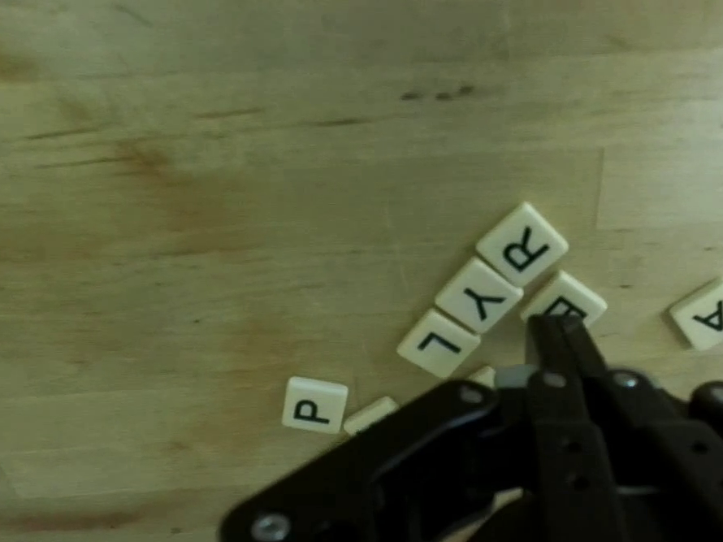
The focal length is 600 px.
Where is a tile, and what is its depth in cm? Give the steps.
Position in the image: (524, 246)
Edge pixels: (498, 271), (547, 221)
Apparent size = √((547 − 498)² + (271 − 221)²) = 70 px
True size ≈ 1.9 cm
Distance from the camera = focal length × true size ÷ apparent size = 600 × 1.9 ÷ 70 = 16.3 cm
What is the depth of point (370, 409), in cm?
19.2
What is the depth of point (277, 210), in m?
0.158
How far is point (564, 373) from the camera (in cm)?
13.2
